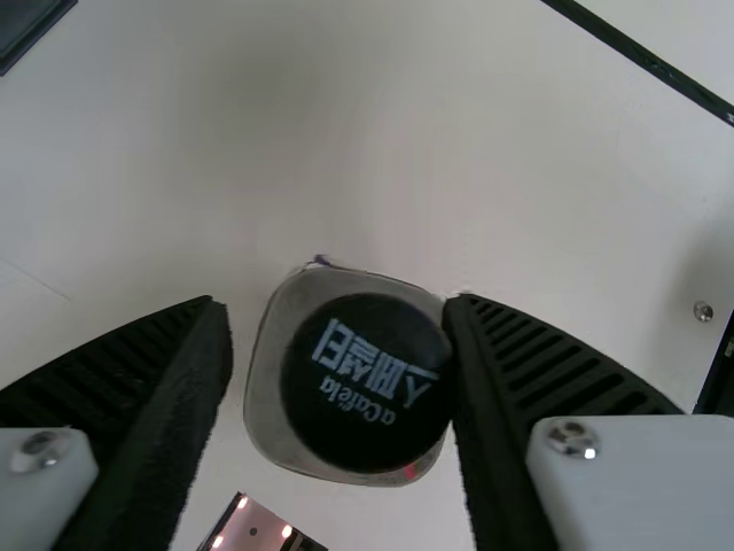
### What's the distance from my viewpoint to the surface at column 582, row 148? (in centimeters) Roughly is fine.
The depth is 31 centimeters.

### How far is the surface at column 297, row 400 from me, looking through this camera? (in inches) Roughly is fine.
Estimated at 4 inches.

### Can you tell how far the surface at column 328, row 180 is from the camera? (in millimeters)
About 271 millimeters.

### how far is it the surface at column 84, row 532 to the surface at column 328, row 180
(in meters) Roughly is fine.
Estimated: 0.23 meters.

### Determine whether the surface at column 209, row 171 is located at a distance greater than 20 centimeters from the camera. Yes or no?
yes

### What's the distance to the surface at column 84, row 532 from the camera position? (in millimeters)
Close to 61 millimeters.

